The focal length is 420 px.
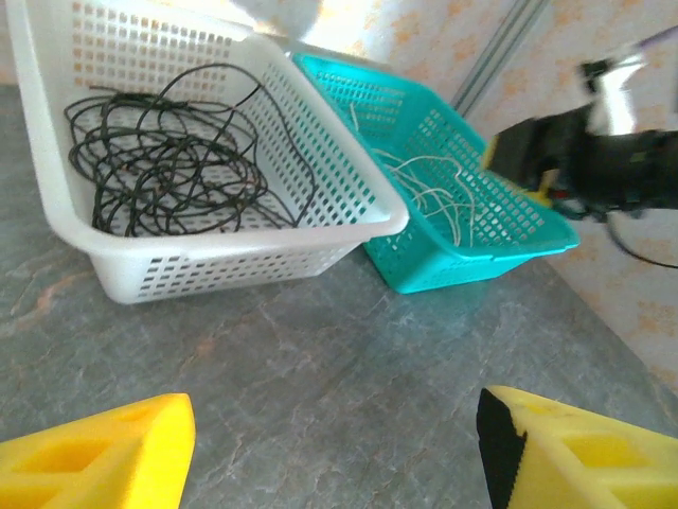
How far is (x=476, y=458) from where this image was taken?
34.7cm

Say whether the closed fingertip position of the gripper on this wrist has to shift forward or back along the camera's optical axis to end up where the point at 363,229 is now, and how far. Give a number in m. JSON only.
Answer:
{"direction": "forward", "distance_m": 0.222}

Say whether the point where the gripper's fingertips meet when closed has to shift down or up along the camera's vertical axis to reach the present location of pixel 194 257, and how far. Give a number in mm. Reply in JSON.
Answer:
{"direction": "up", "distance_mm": 34}

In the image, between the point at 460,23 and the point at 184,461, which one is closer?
the point at 184,461

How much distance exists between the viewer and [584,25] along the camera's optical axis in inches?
25.10

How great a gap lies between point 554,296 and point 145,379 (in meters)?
0.54

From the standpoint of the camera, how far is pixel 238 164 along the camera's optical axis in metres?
0.47

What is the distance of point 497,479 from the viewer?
82 millimetres

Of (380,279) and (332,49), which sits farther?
(332,49)

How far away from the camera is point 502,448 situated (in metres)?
0.08

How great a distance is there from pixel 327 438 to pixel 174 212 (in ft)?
0.76

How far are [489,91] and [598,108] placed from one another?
0.47m

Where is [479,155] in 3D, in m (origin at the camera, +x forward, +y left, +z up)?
(0.586, -0.205, 0.141)

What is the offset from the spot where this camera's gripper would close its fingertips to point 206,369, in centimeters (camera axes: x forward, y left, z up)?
(20.8, 9.4, -4.8)

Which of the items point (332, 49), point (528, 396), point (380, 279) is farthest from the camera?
point (332, 49)

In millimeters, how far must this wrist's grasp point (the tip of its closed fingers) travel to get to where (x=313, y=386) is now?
247

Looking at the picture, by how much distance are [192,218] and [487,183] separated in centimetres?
40.0

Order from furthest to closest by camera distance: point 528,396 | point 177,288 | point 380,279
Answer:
point 380,279
point 177,288
point 528,396

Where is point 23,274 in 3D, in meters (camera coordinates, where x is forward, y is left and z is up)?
(0.293, 0.220, -0.013)

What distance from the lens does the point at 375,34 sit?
61.3cm

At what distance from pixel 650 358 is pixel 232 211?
0.63 metres

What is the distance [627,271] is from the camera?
2.041ft

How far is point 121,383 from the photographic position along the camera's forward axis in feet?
0.89

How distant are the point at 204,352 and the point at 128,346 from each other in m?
0.05

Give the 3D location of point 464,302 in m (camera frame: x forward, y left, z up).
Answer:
(0.489, -0.153, -0.055)

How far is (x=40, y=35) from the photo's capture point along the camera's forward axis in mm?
355
